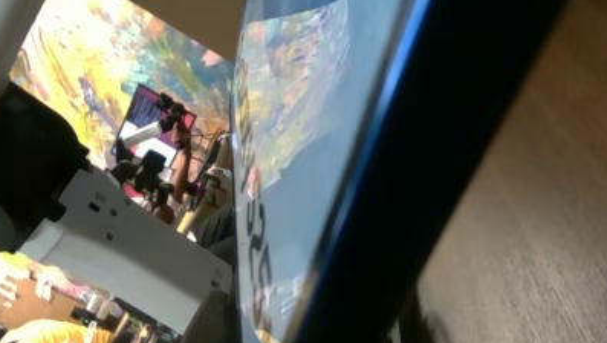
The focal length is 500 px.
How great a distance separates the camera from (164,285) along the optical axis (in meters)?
0.36

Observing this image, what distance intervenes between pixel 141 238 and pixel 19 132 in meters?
0.11

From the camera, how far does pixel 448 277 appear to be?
1.708ft

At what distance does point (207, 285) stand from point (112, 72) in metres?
2.49

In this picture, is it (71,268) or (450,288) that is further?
(450,288)

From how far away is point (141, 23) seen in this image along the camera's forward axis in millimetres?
2475

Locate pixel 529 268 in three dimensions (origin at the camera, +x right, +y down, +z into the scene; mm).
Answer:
(185, 79, 436)

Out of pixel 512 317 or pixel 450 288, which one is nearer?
pixel 512 317

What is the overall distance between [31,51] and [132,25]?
23.59 inches

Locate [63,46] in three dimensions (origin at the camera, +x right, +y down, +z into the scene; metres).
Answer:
(-1.290, -0.668, 2.512)

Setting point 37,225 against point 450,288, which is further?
point 450,288

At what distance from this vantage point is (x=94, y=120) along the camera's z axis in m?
2.70

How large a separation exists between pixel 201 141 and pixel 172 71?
40.9cm

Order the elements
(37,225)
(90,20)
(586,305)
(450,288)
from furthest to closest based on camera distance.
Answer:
1. (90,20)
2. (450,288)
3. (586,305)
4. (37,225)

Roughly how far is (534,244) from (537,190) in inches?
2.06

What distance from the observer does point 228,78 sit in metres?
2.62

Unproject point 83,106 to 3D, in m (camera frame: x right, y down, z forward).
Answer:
(-1.237, -0.363, 2.663)

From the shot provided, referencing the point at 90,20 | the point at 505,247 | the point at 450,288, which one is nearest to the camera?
the point at 505,247

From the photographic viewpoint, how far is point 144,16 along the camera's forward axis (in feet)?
8.06

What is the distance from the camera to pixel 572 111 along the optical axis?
0.47 m

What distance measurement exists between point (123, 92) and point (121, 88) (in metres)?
0.03

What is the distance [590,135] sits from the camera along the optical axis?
0.44 meters

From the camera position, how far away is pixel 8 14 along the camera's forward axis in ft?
0.76
